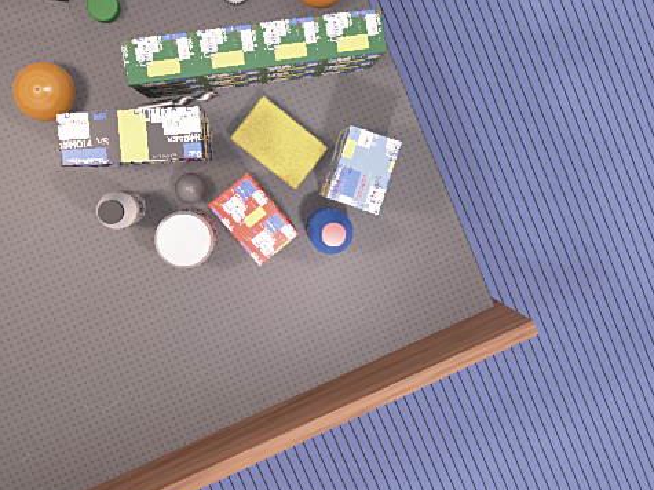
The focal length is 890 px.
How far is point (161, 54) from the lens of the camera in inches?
41.33

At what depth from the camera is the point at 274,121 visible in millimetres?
1224

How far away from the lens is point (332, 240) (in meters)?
1.126

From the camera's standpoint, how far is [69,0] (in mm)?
1227

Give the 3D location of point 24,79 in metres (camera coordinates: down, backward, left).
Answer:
(-0.213, -1.168, 0.387)

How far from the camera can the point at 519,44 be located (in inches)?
77.82

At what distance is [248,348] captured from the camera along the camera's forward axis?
128.2 centimetres

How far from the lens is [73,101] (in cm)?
120.4

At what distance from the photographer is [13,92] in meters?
1.184

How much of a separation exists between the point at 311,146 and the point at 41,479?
0.598 meters

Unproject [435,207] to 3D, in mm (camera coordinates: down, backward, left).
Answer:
(-55, -1283, -157)

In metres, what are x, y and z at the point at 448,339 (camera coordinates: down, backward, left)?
(0.131, -1.234, -0.168)

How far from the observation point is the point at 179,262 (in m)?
1.156
